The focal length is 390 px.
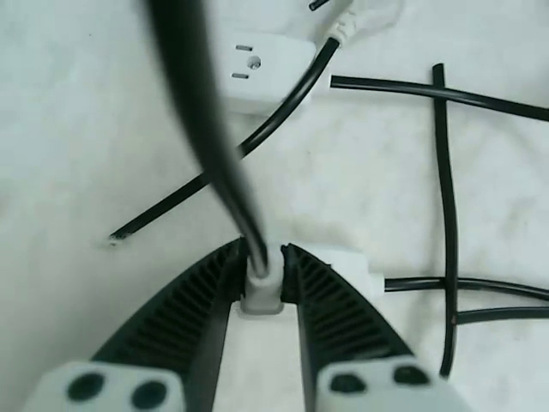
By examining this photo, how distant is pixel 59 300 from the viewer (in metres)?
0.161

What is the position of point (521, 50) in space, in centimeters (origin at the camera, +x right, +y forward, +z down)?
(10.8, 17.6, -7.1)

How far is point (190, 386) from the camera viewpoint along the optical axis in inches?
3.02

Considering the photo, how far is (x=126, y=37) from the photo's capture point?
0.181 m

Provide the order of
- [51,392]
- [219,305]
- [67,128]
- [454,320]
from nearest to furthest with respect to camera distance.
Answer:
[51,392] < [219,305] < [454,320] < [67,128]

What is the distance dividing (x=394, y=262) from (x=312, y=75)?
0.083m

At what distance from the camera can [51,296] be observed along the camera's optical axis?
6.36 inches

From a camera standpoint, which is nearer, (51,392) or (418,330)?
(51,392)

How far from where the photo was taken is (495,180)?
16.6 cm

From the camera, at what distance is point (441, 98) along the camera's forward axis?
0.168m

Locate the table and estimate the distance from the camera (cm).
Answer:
(86, 129), 17.3 cm

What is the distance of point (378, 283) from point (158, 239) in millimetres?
93

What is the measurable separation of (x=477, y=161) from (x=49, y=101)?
7.56 inches

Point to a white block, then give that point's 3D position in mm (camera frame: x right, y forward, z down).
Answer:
[344,266], at (23, 146, 23)

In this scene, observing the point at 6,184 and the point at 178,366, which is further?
the point at 6,184

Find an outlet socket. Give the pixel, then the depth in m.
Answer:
(262, 71), 0.156 m

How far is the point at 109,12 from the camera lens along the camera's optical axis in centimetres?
18.3

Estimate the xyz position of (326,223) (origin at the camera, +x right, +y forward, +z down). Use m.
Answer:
(0.018, 0.165, 0.007)

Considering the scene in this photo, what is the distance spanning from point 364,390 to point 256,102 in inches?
4.72

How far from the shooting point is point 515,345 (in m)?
0.155

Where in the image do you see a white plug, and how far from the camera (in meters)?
(261, 297), 0.128 meters
